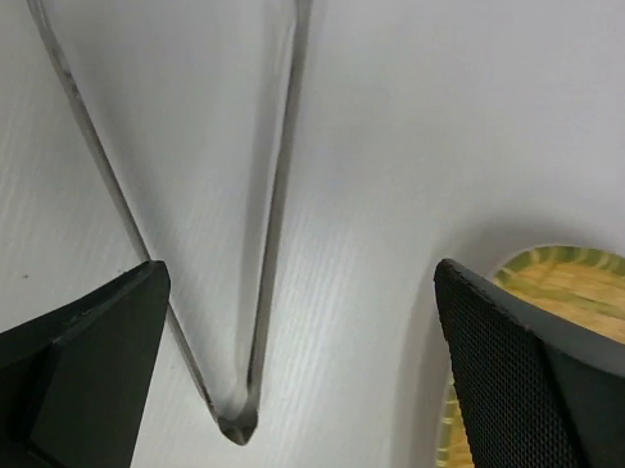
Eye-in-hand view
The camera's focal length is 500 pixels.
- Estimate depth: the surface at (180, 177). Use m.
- Somewhere near 0.254 meters.
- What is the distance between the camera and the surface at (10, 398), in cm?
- I'd say 7.1 centimeters.
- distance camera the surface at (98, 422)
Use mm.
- Around 102 millimeters.
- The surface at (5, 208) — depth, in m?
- The surface at (5, 208) sits about 0.230 meters away.
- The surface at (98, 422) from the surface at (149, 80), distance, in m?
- Looks like 0.185 meters.
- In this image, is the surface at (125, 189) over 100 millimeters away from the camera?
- Yep
